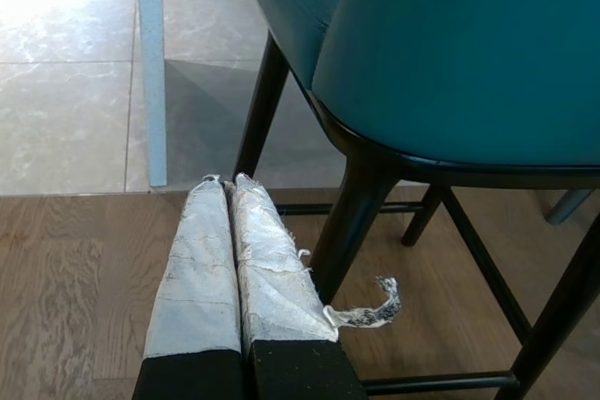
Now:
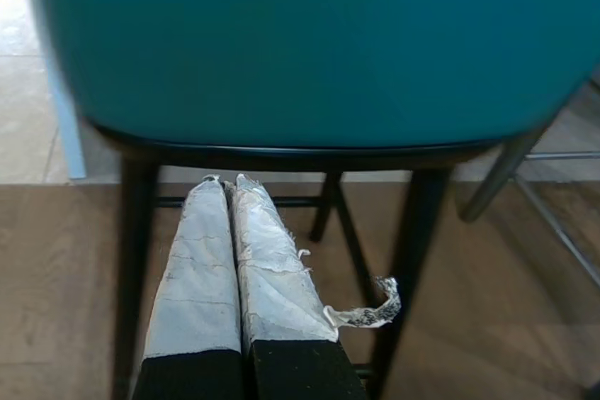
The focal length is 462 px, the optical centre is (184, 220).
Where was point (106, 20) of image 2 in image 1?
[477, 52]
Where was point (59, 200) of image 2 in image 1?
[143, 209]
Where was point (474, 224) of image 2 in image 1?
[560, 226]
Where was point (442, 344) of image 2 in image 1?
hidden
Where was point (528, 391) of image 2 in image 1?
out of view
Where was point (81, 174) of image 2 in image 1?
[162, 182]
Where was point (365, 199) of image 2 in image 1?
hidden
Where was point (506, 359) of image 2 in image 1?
out of view
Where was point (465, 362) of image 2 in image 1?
[575, 364]
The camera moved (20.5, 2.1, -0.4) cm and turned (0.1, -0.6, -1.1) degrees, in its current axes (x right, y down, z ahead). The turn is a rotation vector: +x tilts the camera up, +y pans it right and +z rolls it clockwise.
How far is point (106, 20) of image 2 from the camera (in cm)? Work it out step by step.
Same point in image 1: (477, 52)
Lens distortion: small
With the camera's turn undone = (477, 52) rotated by (-0.1, 0.6, 1.1) degrees = (487, 58)
Shift in x = 487 − 106 = 381 px
Pixels from centre = 487 − 184 = 303 px
Depth = (focal length × move right − pixels from centre × move ahead) / shift = (462 × 20.5 − 303 × (-0.4)) / 381 = (9471 − (-121.2)) / 381 = 9592.2 / 381 = 25.2 cm
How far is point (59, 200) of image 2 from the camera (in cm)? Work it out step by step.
Same point in image 1: (143, 209)
Lens distortion: small
With the camera's turn undone = (143, 209) rotated by (-0.1, 0.6, 1.1) degrees = (148, 209)
Shift in x = 148 − 59 = 89 px
Pixels from centre = 148 − 184 = -36 px
Depth = (focal length × move right − pixels from centre × move ahead) / shift = (462 × 20.5 − (-36) × (-0.4)) / 89 = (9471 − 14.4) / 89 = 9456.6 / 89 = 106.3 cm
